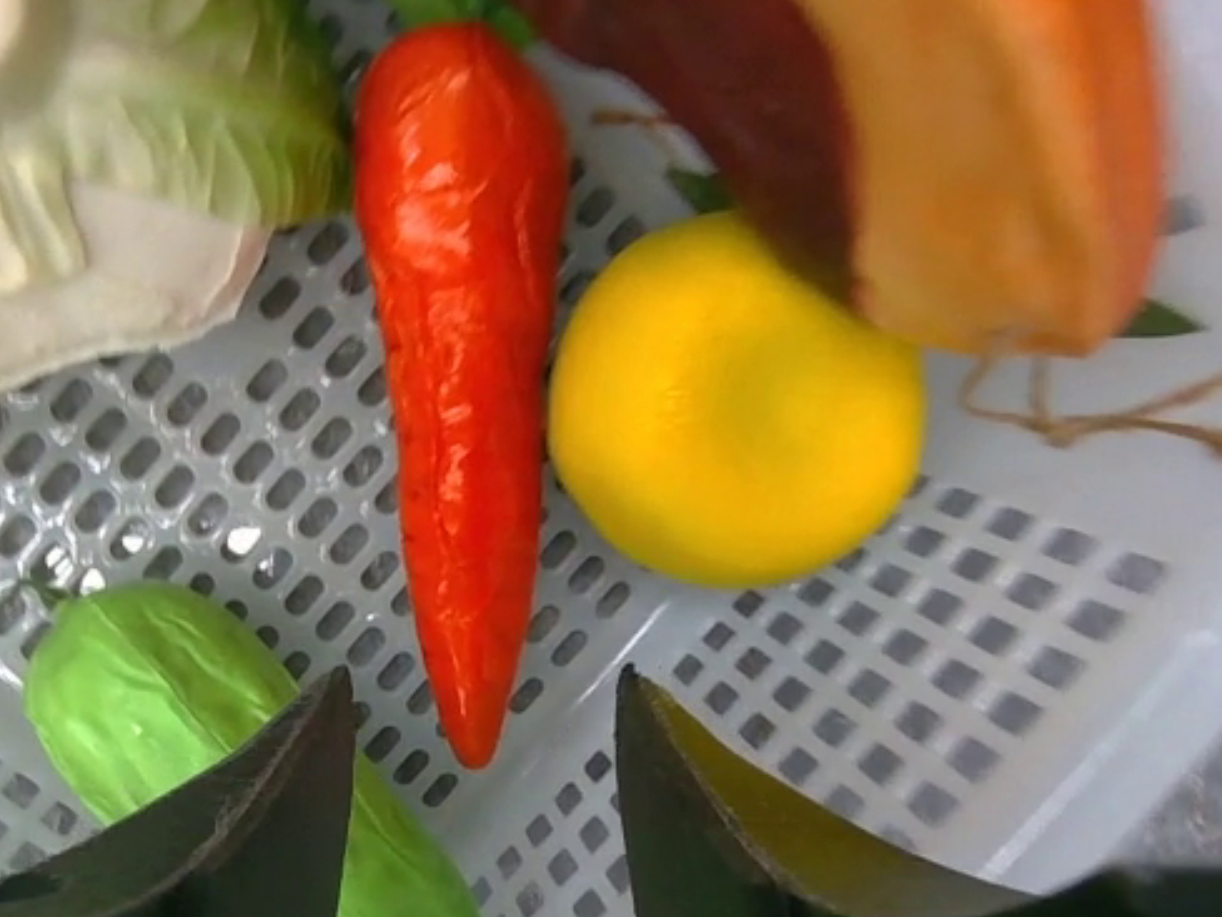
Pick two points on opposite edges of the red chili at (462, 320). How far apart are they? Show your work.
True size ≈ 14.3 cm
Edge pixels: (462, 23), (462, 760)
Size in the image = 760 - 23 = 737 px
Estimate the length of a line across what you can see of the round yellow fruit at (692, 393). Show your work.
True size ≈ 7.1 cm
Edge pixels: (578, 307), (874, 530)
Size in the image = √((874 - 578)² + (530 - 307)²) = 371 px
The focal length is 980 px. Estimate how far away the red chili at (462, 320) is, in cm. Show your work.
Depth = focal length · true size / size in the image = 980 · 14.3 / 737 = 19.0 cm
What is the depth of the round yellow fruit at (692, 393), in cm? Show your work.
Depth = focal length · true size / size in the image = 980 · 7.1 / 371 = 18.8 cm
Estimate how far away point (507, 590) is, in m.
0.203
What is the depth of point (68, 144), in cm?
14.3
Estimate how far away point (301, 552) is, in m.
0.226
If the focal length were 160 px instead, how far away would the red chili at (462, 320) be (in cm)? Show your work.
Depth = focal length · true size / size in the image = 160 · 14.3 / 737 = 3.1 cm
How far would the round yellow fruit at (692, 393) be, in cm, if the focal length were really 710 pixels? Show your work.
Depth = focal length · true size / size in the image = 710 · 7.1 / 371 = 13.6 cm
